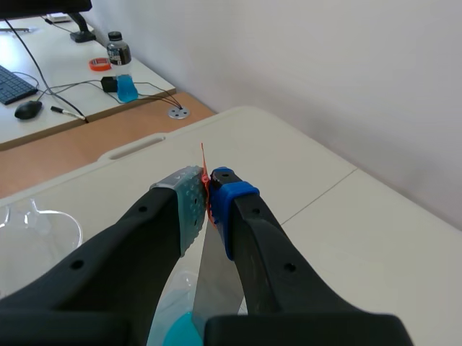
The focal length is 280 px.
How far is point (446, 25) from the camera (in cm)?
41.7
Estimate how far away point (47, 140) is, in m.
0.83
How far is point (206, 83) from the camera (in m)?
0.96
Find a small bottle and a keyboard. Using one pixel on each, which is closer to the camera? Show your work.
Small bottle: pixel (119, 54), depth ≈ 87.5 cm
Keyboard: pixel (15, 88), depth ≈ 98.5 cm
Compare the depths: 87.5 < 98.5
Closer: small bottle
